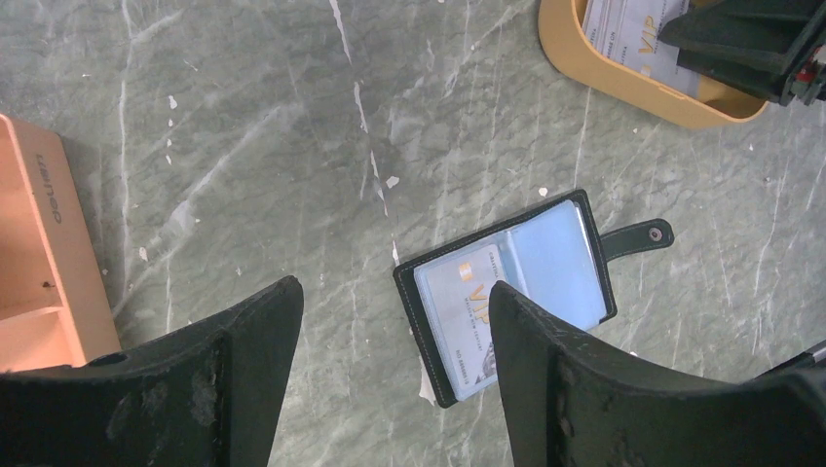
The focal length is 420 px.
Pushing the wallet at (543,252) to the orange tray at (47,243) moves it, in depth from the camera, closer
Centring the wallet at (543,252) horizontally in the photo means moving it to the left.
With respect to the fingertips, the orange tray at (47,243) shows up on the left side of the frame.
